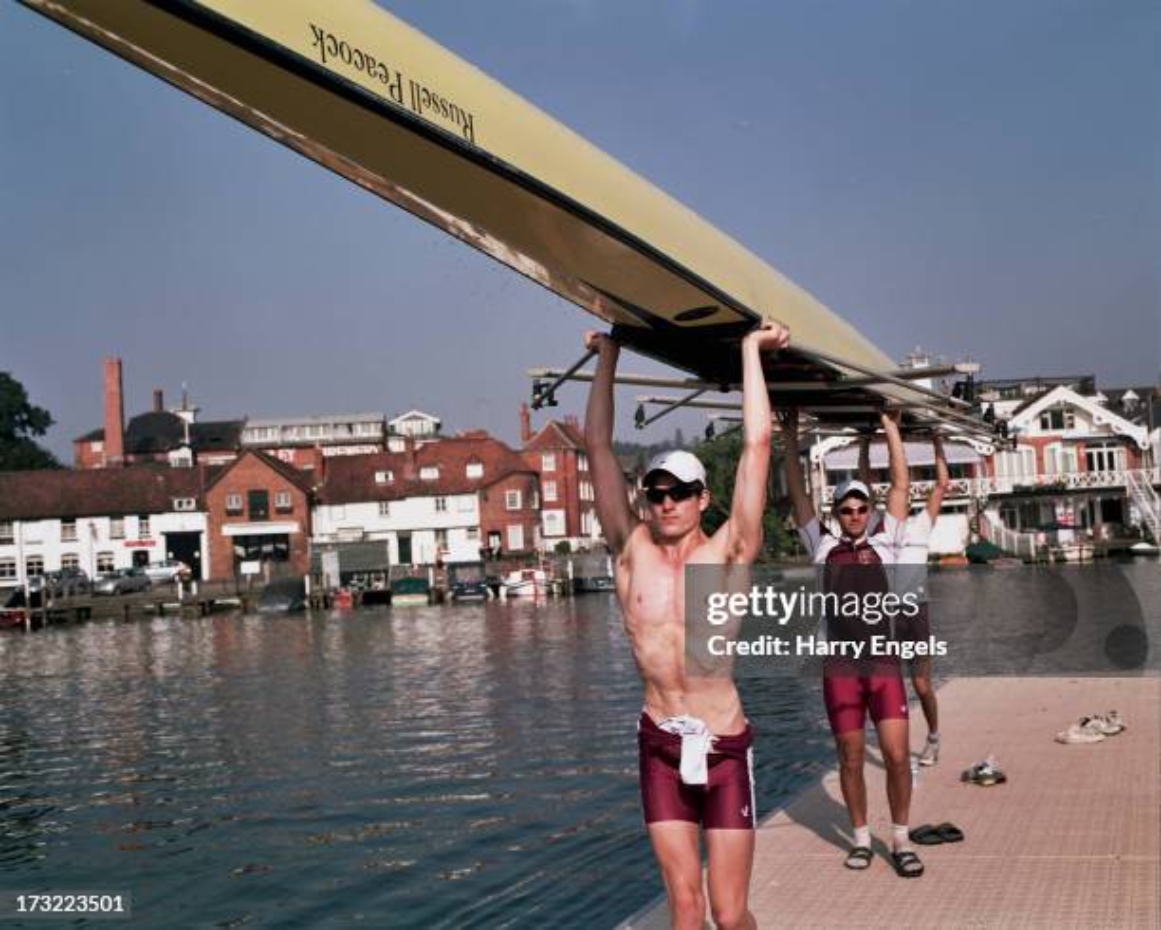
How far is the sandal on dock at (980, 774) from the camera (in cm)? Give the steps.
Edge pixels: (960, 779), (1003, 770)
True size ≈ 32.8 cm
Size in pixels = √((1003 - 960)² + (779 - 770)²) = 44 px
Focal length ≈ 1380 px
Depth = focal length × true size / size in pixels = 1380 × 32.8 / 44 = 1028.7 cm
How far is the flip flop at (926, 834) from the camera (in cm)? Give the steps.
Edge pixels: (909, 835), (942, 836)
True size ≈ 20.8 cm
Size in pixels = √((942 - 909)² + (836 - 835)²) = 33 px
Depth = focal length × true size / size in pixels = 1380 × 20.8 / 33 = 869.8 cm
